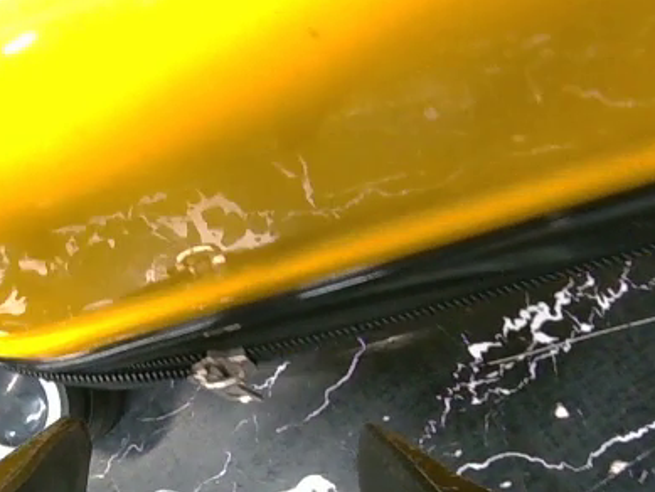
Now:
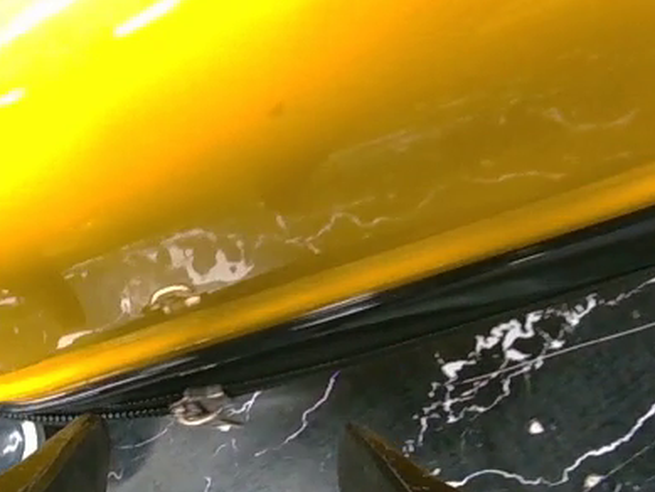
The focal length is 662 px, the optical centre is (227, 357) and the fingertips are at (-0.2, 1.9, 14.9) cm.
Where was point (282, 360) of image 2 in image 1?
[304, 324]
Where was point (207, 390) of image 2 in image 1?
[230, 352]
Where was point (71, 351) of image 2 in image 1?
[94, 308]
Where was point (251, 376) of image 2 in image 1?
[274, 340]
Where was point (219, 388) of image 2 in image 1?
[242, 351]
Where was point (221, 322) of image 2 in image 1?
[245, 283]
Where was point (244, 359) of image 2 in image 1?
[267, 322]
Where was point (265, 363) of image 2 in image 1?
[287, 326]
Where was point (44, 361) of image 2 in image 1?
[67, 317]
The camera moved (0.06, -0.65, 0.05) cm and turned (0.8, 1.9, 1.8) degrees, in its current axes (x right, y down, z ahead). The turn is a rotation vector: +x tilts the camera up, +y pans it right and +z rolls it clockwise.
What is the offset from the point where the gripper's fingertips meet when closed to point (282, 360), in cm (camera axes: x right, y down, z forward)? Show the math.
Match in image 1: (304, 324)
Lens distortion: small
Corrected for the turn = (304, 324) rotated by (-0.8, -1.9, -1.8) degrees = (281, 331)
Disparity in y = 331 − 360 = -29 px
Pixels from centre = 331 − 357 = -26 px
Depth = (focal length × move down − pixels from centre × move ahead) / disparity = (662 × (-0.65) − (-26) × 0.05) / (-29) = (-430.3 − (-1.3)) / (-29) = -429 / (-29) = 14.8 cm
Right of the camera = (x − centre x) × depth / focal length = (282 − 227) × 14.8 / 662 = 1.2 cm
Down from the camera = (y − centre y) × depth / focal length = (360 − 357) × 14.8 / 662 = 0.1 cm
Offset = (right, down, depth) − fingertips = (1.2, 0.1, 14.8) − (-0.2, 1.9, 14.9) = (1.4, -1.8, -0.1) cm
Is that point where the fingertips would close? maybe
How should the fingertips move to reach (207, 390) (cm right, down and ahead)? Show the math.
Match in image 1: (230, 352)
Lens distortion: small
Corrected for the turn = (230, 352) rotated by (-0.8, -1.9, -1.8) degrees = (208, 361)
Disparity in y = 361 − 390 = -29 px
Pixels from centre = 361 − 357 = 4 px
Depth = (focal length × move down − pixels from centre × move ahead) / disparity = (662 × (-0.65) − 4 × 0.05) / (-29) = (-430.3 − 0.2) / (-29) = -430.5 / (-29) = 14.8 cm
Right of the camera = (x − centre x) × depth / focal length = (207 − 227) × 14.8 / 662 = -0.4 cm
Down from the camera = (y − centre y) × depth / focal length = (390 − 357) × 14.8 / 662 = 0.7 cm
Offset = (right, down, depth) − fingertips = (-0.4, 0.7, 14.8) − (-0.2, 1.9, 14.9) = (-0.2, -1.2, -0.1) cm
Is that point where the fingertips would close? maybe
